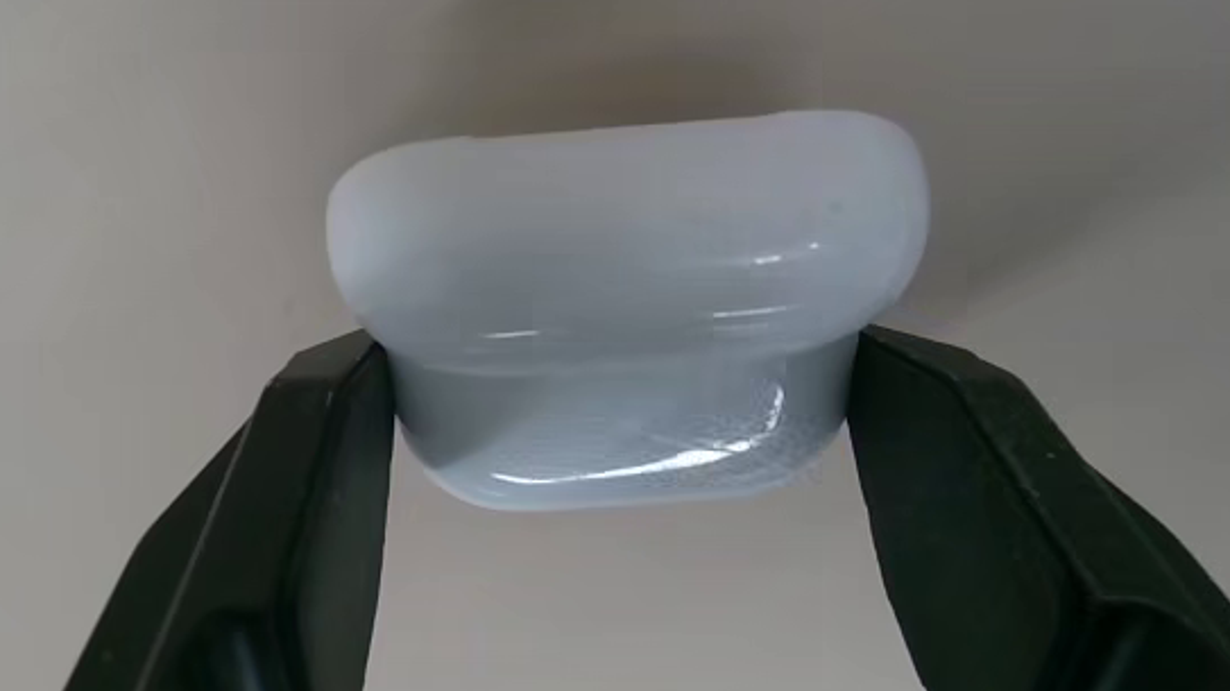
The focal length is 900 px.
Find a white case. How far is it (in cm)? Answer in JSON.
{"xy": [628, 302], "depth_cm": 8.0}
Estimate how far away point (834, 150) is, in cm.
8.1
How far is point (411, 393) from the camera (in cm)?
9.3
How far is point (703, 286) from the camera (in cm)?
7.9
